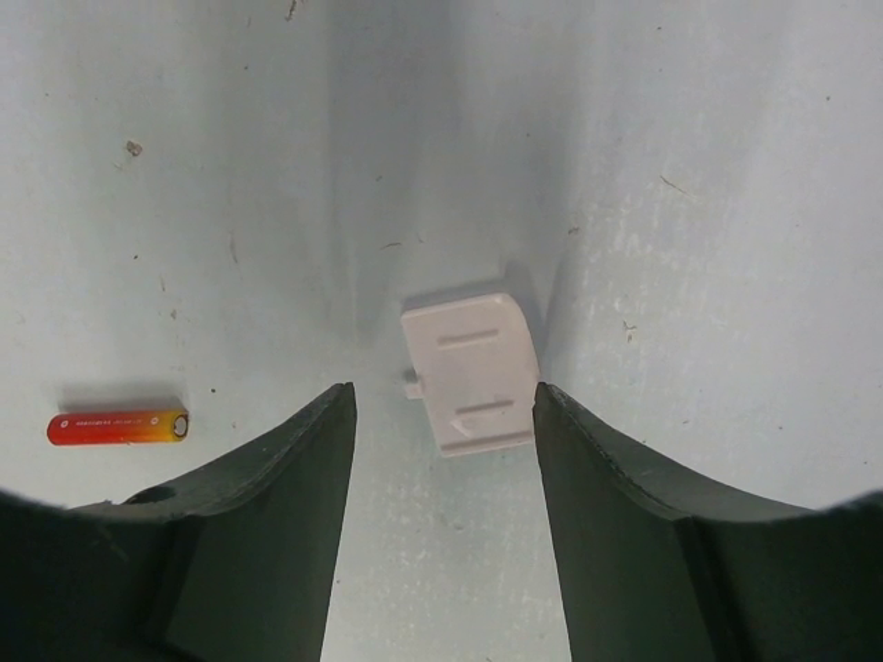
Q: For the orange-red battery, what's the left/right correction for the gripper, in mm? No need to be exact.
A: 109 millimetres to the left
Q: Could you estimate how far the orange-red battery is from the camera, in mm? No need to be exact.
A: about 170 millimetres
